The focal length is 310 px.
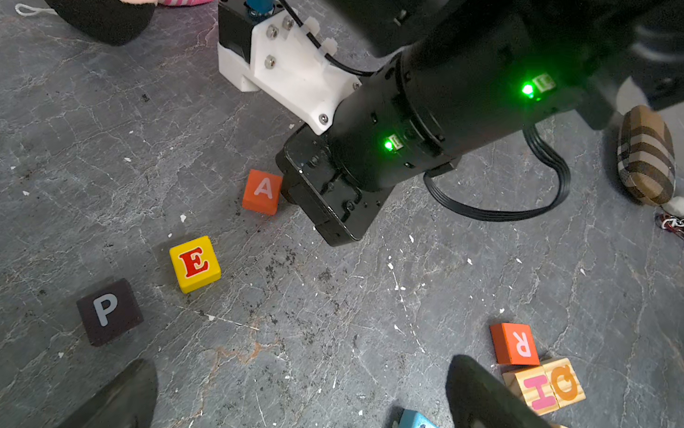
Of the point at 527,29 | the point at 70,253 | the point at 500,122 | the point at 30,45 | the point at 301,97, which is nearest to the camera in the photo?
the point at 527,29

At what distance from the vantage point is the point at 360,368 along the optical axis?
244 millimetres

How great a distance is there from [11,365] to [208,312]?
11.8 cm

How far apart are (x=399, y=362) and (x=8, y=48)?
428 mm

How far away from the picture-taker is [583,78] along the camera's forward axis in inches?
4.25

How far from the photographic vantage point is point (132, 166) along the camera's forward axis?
0.241 m

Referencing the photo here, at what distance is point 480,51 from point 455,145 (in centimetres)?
3.8

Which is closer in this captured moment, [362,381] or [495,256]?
[362,381]

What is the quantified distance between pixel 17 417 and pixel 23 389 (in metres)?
0.013

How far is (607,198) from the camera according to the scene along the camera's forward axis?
0.429m

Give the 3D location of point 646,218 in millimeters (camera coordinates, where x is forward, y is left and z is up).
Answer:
(438, -371, -4)

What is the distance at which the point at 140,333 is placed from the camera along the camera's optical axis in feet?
0.659

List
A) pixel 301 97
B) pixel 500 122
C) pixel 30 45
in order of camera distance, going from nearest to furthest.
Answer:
pixel 500 122 < pixel 301 97 < pixel 30 45

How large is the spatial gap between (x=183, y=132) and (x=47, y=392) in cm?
20.1

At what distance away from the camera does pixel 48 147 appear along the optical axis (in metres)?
0.223

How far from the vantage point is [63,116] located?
23.7cm

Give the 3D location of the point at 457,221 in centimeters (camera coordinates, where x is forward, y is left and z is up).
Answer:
(33.4, -11.4, -0.6)

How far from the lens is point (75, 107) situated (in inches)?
9.57

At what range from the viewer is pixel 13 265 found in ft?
0.616

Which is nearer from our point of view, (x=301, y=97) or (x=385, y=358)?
(x=301, y=97)

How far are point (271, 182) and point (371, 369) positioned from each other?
0.529 ft

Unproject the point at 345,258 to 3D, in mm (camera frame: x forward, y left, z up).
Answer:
(276, -1, -35)

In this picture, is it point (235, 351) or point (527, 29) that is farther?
point (235, 351)
